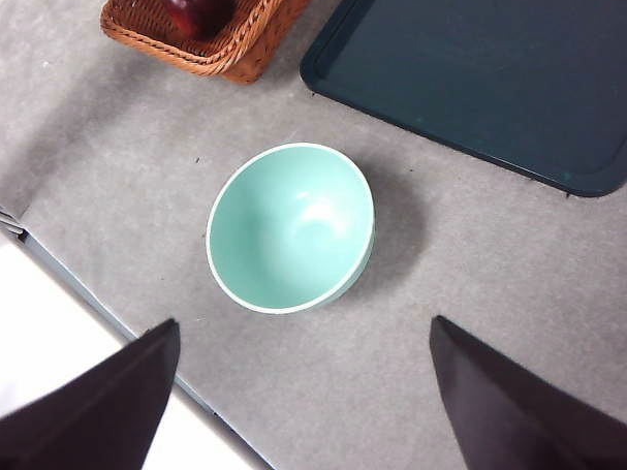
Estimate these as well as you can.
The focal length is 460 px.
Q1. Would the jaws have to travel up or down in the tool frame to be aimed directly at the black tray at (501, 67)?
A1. Up

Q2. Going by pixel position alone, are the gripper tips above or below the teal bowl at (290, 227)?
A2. Below

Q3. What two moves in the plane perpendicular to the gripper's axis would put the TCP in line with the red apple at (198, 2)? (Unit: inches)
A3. Left: 3.9 in / up: 4.1 in

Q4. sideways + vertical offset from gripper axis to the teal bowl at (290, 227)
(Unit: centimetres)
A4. Left: 1.1 cm / down: 6.5 cm

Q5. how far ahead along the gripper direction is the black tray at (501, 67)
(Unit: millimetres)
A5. 259 mm

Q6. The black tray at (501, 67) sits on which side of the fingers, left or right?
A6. Right

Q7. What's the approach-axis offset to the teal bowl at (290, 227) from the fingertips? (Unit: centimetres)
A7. 23.3 cm

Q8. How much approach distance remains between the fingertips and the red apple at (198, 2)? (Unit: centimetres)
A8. 38.2 cm

